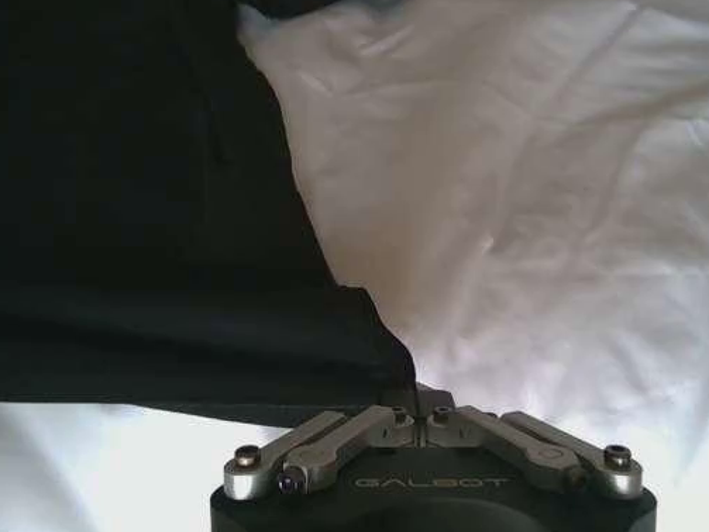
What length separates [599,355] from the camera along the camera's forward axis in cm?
27.0

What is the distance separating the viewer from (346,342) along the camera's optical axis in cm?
24.1

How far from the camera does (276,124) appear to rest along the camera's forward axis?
1.126 feet

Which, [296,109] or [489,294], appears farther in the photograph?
[296,109]

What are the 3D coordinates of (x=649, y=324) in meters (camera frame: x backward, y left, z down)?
(-0.280, -0.155, 0.031)

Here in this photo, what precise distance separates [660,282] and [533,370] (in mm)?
97

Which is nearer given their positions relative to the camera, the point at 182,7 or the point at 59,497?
the point at 59,497

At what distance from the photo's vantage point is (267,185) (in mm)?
313

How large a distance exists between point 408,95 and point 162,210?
0.562 feet

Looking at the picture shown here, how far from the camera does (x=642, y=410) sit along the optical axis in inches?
10.14

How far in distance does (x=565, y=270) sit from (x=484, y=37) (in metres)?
0.199

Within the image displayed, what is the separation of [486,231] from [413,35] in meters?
0.182

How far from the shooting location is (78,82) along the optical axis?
346 mm

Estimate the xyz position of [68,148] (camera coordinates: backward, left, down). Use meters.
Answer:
(-0.315, 0.158, -0.065)

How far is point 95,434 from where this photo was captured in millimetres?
243

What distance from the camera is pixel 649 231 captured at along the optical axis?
31.6 centimetres

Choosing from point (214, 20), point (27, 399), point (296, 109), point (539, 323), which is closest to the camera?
point (27, 399)

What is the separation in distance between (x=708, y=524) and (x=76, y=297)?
11.86 inches

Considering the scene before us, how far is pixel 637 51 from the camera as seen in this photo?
43.4 cm

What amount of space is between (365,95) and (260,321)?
191 millimetres

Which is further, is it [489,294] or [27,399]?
[489,294]

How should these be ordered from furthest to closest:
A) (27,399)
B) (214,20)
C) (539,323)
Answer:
1. (214,20)
2. (539,323)
3. (27,399)

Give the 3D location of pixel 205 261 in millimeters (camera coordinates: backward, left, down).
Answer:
(-282, 75, -2)
